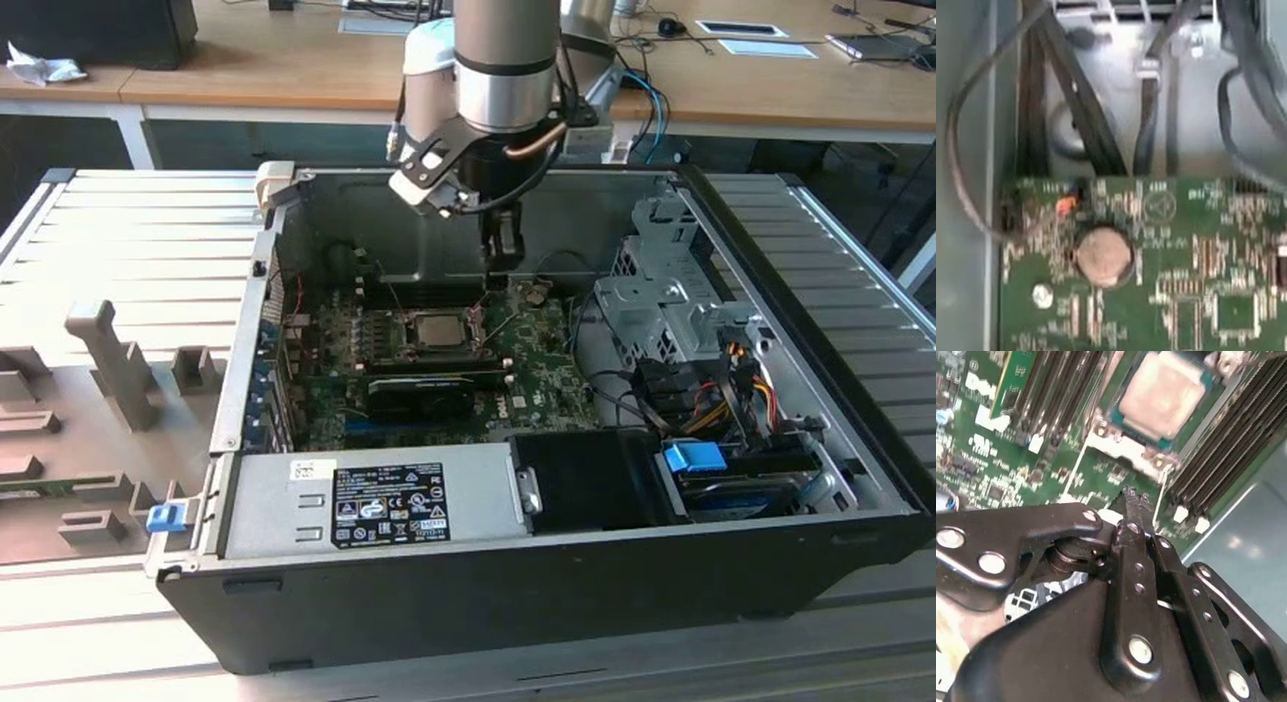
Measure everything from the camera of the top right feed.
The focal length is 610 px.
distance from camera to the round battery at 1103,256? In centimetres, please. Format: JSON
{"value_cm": 22.6}
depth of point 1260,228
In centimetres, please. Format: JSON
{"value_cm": 22.3}
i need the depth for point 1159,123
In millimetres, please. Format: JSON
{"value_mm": 251}
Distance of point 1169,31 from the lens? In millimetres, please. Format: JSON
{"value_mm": 243}
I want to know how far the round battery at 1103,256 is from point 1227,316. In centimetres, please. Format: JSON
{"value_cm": 5.1}
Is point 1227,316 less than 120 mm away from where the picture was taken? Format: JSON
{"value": false}
